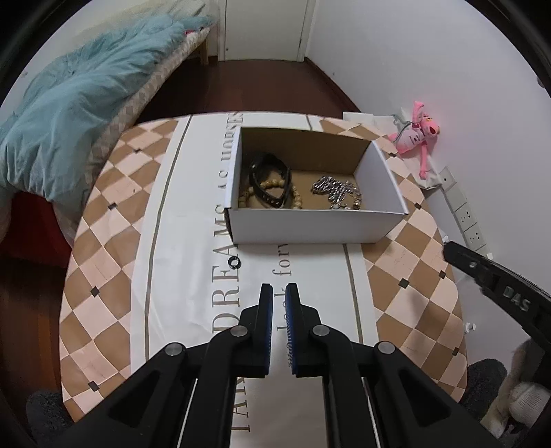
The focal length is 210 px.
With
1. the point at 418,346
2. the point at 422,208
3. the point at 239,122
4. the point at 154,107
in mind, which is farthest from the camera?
the point at 154,107

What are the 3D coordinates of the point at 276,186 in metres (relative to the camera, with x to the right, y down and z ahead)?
(0.000, -0.061, 0.269)

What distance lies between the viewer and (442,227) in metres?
0.68

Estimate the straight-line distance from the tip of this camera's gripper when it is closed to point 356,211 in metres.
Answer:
0.10

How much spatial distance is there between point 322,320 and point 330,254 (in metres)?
0.08

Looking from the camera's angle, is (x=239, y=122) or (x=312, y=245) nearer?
(x=312, y=245)

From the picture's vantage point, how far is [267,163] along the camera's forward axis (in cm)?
26.8

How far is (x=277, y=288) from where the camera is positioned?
8.31 inches

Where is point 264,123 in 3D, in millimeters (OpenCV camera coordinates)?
(-22, -198, 341)

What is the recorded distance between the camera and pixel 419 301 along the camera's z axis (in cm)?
21.6

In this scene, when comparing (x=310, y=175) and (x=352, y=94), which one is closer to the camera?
(x=310, y=175)

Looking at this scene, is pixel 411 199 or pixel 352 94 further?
pixel 352 94

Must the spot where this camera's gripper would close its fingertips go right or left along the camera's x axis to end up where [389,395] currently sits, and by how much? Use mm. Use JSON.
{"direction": "right", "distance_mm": 32}

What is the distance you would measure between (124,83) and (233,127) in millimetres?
358

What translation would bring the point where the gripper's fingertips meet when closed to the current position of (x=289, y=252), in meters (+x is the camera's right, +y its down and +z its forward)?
(0.015, -0.015, 0.101)

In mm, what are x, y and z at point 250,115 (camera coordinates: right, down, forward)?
(-49, -221, 349)

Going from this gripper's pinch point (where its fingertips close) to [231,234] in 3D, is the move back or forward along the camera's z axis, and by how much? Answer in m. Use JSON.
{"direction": "forward", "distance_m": 0.080}

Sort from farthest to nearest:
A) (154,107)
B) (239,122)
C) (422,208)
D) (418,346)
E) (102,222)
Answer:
1. (154,107)
2. (239,122)
3. (422,208)
4. (102,222)
5. (418,346)

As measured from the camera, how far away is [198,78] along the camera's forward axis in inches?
53.19

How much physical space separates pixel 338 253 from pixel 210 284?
0.15 metres

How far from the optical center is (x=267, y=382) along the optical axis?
0.17 metres

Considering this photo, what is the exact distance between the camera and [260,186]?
0.770 ft

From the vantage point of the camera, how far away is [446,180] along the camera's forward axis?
0.62 metres

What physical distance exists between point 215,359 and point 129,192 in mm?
287

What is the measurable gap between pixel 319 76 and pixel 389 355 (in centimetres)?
215.8

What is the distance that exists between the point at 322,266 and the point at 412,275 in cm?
12.8

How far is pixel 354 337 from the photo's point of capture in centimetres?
19.3
